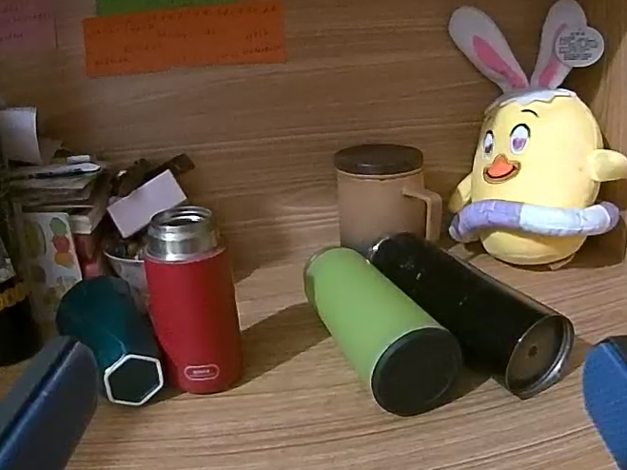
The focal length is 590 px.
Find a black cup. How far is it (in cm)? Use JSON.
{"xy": [473, 313], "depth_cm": 39.9}
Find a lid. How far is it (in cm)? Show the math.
Pixel: (380, 159)
Edges: (333, 160), (422, 160)
Size in the image = 422 - 333 = 89 px
Actual size ≈ 8.8 cm
Distance from the camera = focal length × actual size / size in the image = 590 × 8.8 / 89 = 58.3 cm
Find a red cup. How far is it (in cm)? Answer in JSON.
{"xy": [192, 299], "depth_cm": 37.4}
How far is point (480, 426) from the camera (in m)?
0.349
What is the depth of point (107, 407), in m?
0.375
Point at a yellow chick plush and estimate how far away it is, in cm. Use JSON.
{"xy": [538, 175], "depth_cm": 52.8}
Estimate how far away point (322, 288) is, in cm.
46.1
